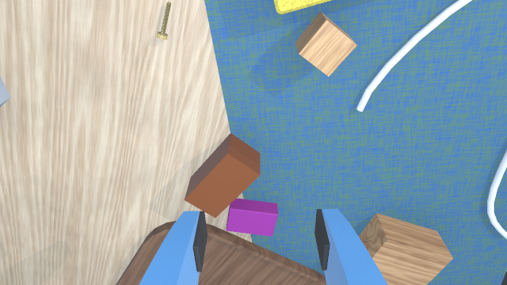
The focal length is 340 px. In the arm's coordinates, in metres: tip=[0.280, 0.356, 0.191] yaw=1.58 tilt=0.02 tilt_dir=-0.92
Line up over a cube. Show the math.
Cube: at (325, 44)
Spot straight below the gripper: (260, 89)
Error right in the image ≈ 0.041 m
Error up in the image ≈ 0.041 m
Image right, in the arm's axes = (cos(yaw), sin(yaw)) = (cos(1.58), sin(1.58)) = (-0.009, 1.000)
Image up, in the arm's axes = (-sin(yaw), cos(yaw)) = (-1.000, -0.009)
Move = error right × image right + error up × image up = 0.041 × (-0.009, 1.000) + 0.041 × (-1.000, -0.009) = (-0.041, 0.041) m
New position = tip + move = (0.280, 0.356) + (-0.041, 0.041) = (0.239, 0.397) m
Length of the move = √((-0.041)² + 0.041²) = 0.058 m
Lined up already (within 0.02 m)? 0.058 ≥ 0.02, so no
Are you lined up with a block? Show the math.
Block: at (223, 176)
Spot straight below the gripper: (260, 89)
Error right in the image ≈ -0.029 m
Error up in the image ≈ -0.058 m
Image right, in the arm's axes = (cos(yaw), sin(yaw)) = (cos(1.58), sin(1.58)) = (-0.009, 1.000)
Image up, in the arm's axes = (-sin(yaw), cos(yaw)) = (-1.000, -0.009)
Move = error right × image right + error up × image up = -0.029 × (-0.009, 1.000) + (-0.058) × (-1.000, -0.009) = (0.058, -0.028) m
New position = tip + move = (0.280, 0.356) + (0.058, -0.028) = (0.338, 0.328) m
Length of the move = √(0.058² + (-0.028)²) = 0.064 m
Lined up (within 0.02 m)? 0.064 ≥ 0.02, so no
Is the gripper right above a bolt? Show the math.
Bolt: at (162, 33)
Spot straight below the gripper: (260, 89)
Error right in the image ≈ -0.066 m
Error up in the image ≈ 0.045 m
Image right, in the arm's axes = (cos(yaw), sin(yaw)) = (cos(1.58), sin(1.58)) = (-0.009, 1.000)
Image up, in the arm's axes = (-sin(yaw), cos(yaw)) = (-1.000, -0.009)
Move = error right × image right + error up × image up = -0.066 × (-0.009, 1.000) + 0.045 × (-1.000, -0.009) = (-0.044, -0.066) m
New position = tip + move = (0.280, 0.356) + (-0.044, -0.066) = (0.236, 0.290) m
Length of the move = √((-0.044)² + (-0.066)²) = 0.079 m
Lined up (within 0.02 m)? 0.079 ≥ 0.02, so no
